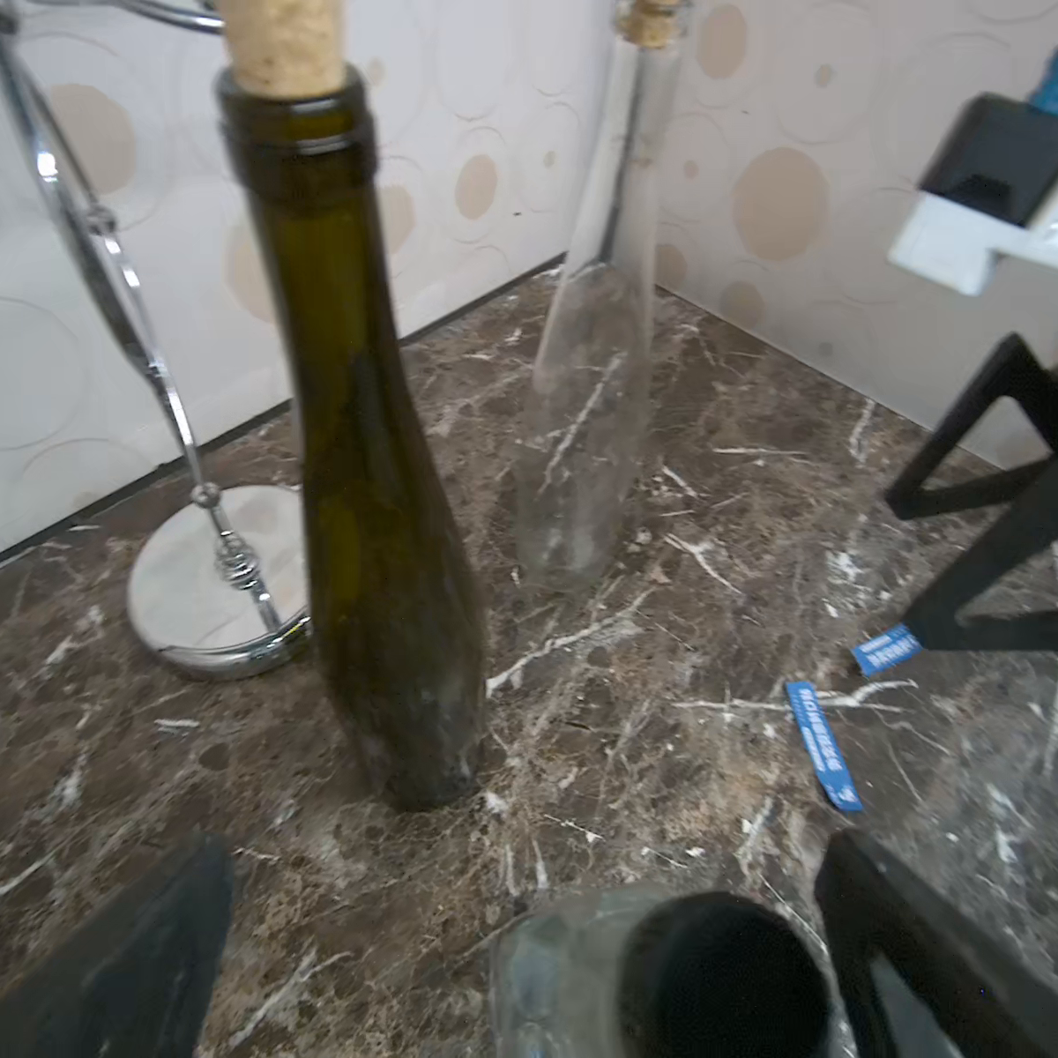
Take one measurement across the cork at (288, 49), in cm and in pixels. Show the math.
True span ≈ 1.9 cm
Endpoints: (227, 49), (341, 49)
Span in the image = 341 - 227 = 114 px
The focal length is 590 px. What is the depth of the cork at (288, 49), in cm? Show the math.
Distance from the camera = focal length × true span / span in the image = 590 × 1.9 / 114 = 9.8 cm
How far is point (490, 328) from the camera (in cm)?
63.6
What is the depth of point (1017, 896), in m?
0.34
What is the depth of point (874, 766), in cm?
37.5
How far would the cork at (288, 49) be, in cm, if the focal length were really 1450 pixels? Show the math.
Distance from the camera = focal length × true span / span in the image = 1450 × 1.9 / 114 = 24.2 cm
